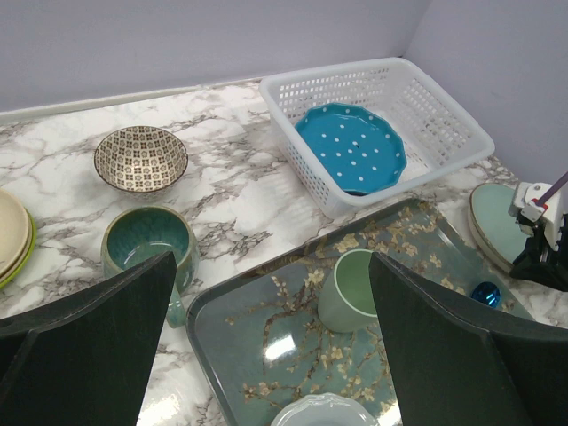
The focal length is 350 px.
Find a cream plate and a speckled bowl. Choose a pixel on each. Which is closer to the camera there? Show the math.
Cream plate: pixel (14, 221), depth ≈ 40.9 cm
Speckled bowl: pixel (140, 160), depth ≈ 50.5 cm
Compare the depths: 40.9 < 50.5
Answer: cream plate
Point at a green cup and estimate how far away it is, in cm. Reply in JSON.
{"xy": [346, 306], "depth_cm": 35.6}
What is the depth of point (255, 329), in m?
0.423
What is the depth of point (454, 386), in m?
0.076
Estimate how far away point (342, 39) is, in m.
0.758
